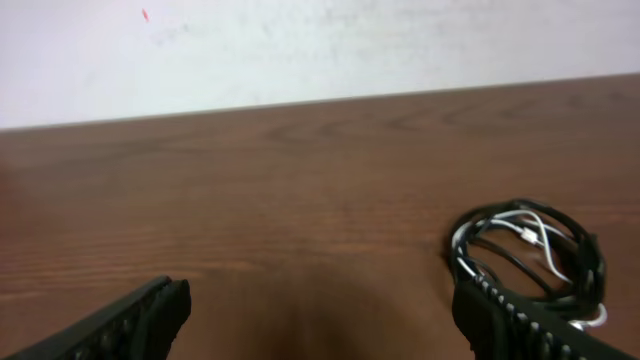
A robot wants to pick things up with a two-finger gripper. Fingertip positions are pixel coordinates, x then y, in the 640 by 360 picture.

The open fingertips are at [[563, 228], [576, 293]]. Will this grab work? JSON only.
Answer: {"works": false, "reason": "slips"}

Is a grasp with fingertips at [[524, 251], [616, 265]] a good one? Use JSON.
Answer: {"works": true}

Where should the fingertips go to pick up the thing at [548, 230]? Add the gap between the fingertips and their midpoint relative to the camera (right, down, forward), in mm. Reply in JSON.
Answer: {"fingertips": [[489, 203], [498, 265]], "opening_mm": 88, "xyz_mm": [185, 56, 350]}

